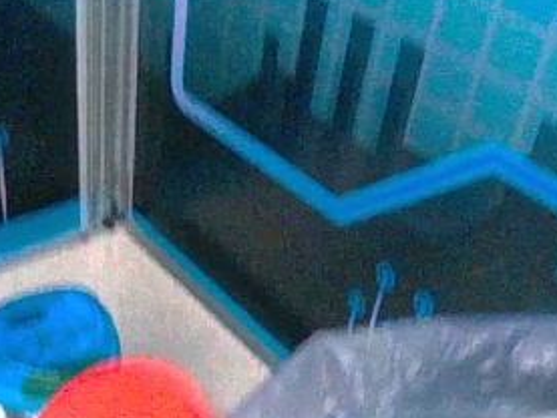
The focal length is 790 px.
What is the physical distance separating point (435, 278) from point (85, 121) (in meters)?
0.39

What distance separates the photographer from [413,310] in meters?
0.56

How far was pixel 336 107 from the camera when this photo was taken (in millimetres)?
555

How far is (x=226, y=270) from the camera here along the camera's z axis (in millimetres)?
725

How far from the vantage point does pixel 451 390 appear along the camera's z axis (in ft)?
0.80

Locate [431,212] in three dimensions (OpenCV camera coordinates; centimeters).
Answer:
(10.2, 0.2, 51.5)

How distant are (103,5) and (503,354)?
556mm

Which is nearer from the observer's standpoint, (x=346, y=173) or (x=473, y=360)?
(x=473, y=360)

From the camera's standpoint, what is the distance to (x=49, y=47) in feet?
2.31

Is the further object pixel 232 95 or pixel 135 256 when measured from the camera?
pixel 135 256

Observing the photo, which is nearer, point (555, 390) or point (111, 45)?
point (555, 390)

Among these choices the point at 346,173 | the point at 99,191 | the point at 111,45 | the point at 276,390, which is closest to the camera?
the point at 276,390

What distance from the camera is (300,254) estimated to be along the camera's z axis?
0.63 m

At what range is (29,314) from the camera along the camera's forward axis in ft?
1.71

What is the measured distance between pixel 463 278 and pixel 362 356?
0.29 meters

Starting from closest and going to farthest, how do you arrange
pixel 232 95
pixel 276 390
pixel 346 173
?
pixel 276 390 < pixel 346 173 < pixel 232 95

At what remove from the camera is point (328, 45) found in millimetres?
542

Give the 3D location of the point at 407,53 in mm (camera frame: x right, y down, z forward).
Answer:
(82, -99, 493)

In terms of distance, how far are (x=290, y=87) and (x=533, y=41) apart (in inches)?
8.24

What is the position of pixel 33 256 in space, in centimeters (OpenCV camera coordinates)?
(-22.0, 4.3, 73.4)

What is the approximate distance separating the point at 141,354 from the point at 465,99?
1.131ft

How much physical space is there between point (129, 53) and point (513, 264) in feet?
1.35

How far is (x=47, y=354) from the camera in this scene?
0.50m
